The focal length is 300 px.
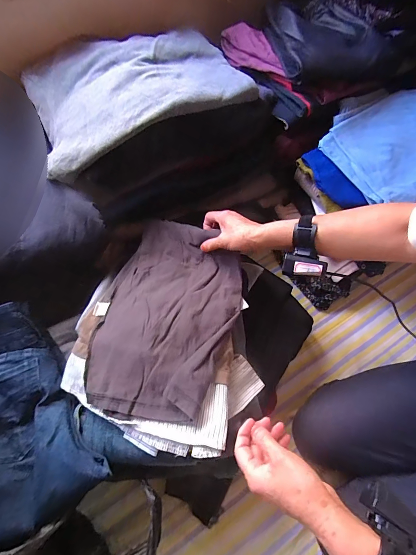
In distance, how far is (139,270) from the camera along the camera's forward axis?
0.585 metres

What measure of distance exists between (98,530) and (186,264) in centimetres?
50.6

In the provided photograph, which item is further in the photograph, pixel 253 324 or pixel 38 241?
pixel 253 324

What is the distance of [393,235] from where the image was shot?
1.310ft

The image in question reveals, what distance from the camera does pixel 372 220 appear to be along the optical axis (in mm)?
413

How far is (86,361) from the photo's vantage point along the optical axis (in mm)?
509

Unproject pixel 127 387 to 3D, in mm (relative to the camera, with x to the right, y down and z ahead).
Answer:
(-115, 160, 473)

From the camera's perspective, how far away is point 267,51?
616mm

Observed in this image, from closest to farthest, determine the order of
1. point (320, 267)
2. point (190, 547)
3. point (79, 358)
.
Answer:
point (320, 267) < point (79, 358) < point (190, 547)

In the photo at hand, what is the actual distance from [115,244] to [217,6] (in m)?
0.695

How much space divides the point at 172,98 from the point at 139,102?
0.193ft

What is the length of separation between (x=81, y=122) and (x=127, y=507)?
0.722 metres

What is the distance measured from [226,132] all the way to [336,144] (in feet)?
0.749

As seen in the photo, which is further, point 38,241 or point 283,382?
point 283,382

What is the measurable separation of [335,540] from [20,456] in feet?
1.495

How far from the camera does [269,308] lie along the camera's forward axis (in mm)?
665

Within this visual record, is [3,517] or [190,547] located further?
[190,547]

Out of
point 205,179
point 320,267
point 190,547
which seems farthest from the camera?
point 205,179

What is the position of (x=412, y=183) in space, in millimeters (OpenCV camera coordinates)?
(409, -190, 558)

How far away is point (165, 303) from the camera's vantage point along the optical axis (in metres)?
0.528

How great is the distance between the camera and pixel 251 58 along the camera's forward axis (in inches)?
25.16

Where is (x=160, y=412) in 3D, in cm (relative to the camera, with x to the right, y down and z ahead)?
(-6.4, 19.3, 46.0)

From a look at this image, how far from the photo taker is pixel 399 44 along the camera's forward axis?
58.3 cm
